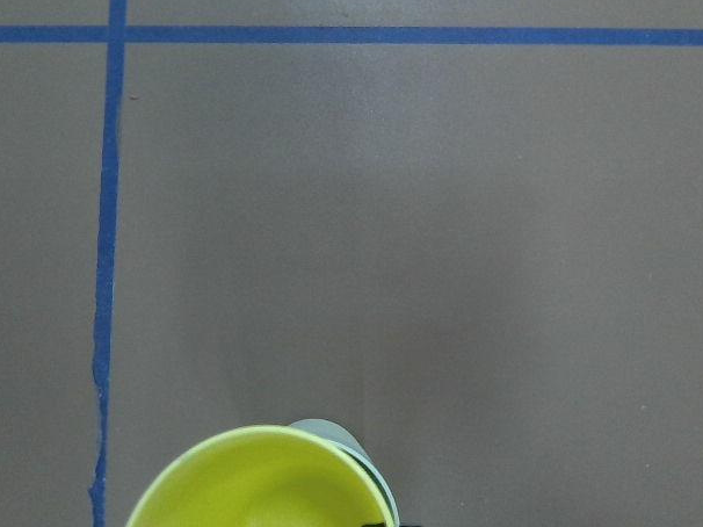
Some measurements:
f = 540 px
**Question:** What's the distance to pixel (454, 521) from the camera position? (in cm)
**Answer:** 29.7 cm

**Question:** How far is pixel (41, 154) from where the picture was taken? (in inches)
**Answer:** 12.0 in

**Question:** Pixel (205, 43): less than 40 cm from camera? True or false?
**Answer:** true

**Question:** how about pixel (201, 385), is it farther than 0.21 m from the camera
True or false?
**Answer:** true

